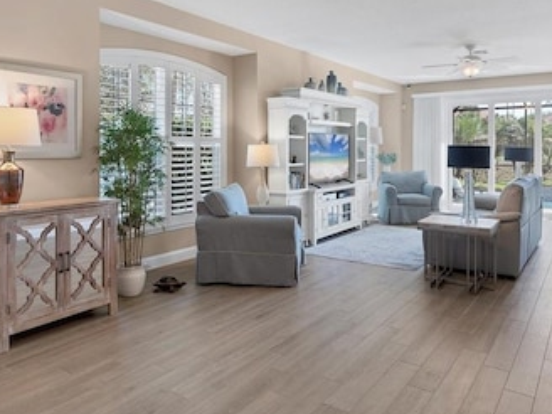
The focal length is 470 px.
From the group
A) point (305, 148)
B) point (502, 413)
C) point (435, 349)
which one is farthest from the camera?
point (305, 148)

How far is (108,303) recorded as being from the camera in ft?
12.8

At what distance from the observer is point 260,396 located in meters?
2.69

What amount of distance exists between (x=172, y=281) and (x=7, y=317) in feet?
5.08

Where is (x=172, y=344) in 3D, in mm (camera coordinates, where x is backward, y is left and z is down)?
(-3377, 694, 909)

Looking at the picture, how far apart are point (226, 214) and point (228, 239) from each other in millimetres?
246

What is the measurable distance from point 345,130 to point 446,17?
3065 mm

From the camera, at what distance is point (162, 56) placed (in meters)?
5.13

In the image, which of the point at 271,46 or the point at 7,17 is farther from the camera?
the point at 271,46

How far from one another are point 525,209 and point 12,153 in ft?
15.6

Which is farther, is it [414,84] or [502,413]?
[414,84]

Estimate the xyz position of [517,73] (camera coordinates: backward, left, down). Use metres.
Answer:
(-8.27, -4.46, -2.48)

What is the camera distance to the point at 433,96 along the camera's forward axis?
9517mm

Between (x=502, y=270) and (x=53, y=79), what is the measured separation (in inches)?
179

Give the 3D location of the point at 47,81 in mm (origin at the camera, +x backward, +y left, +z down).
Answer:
(-3799, 1836, -1029)

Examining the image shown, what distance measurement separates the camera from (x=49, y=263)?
3500mm

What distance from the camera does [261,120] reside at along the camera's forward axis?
19.7 ft

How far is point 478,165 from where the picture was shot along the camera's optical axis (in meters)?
5.02

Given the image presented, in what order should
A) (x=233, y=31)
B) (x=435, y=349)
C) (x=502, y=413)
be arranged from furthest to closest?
(x=233, y=31), (x=435, y=349), (x=502, y=413)

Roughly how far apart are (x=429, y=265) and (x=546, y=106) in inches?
221

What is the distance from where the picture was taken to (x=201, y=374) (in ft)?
9.65

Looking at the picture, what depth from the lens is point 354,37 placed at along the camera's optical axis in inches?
228

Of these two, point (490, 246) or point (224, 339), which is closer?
point (224, 339)
